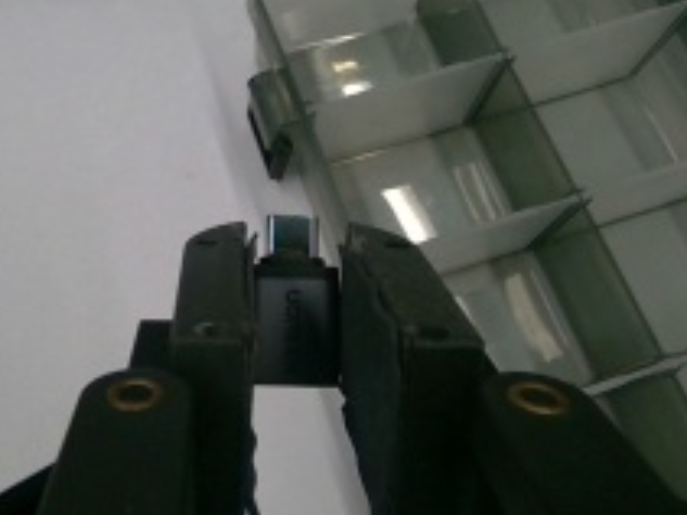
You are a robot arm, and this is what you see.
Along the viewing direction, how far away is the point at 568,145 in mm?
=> Along the camera's viewing axis, the point at 568,145 is 259 millimetres out.
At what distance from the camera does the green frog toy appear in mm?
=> I don't see the green frog toy anywhere in the frame.
